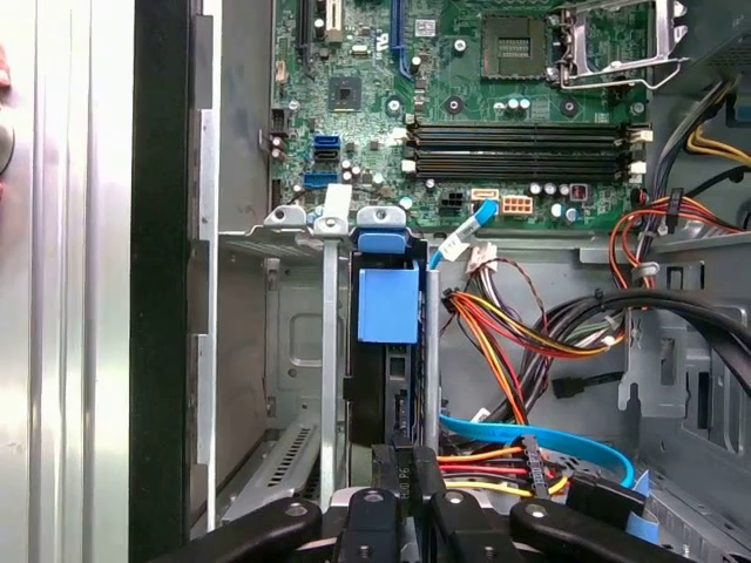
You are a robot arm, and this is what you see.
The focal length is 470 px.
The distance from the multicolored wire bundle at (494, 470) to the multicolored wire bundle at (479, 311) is 10.3 cm.
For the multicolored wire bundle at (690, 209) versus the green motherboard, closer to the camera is the multicolored wire bundle.
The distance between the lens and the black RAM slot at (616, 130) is 29.2 cm.
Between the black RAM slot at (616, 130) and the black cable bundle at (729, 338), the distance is 14.8 cm.
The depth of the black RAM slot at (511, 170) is 29.5 cm.
